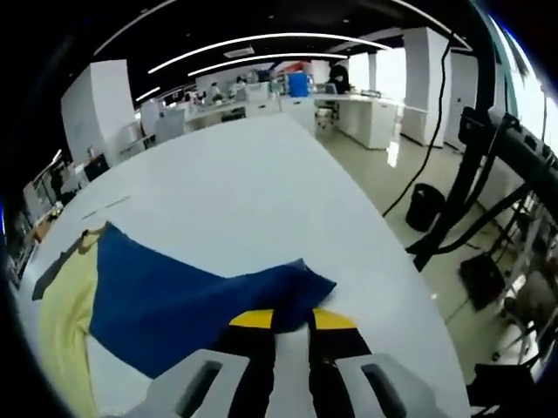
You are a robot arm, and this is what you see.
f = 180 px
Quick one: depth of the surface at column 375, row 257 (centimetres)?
16.4
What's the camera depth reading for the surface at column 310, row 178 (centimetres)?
28.2
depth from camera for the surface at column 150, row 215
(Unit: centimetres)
25.9
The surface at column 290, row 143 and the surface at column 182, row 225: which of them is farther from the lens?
surface at column 290, row 143
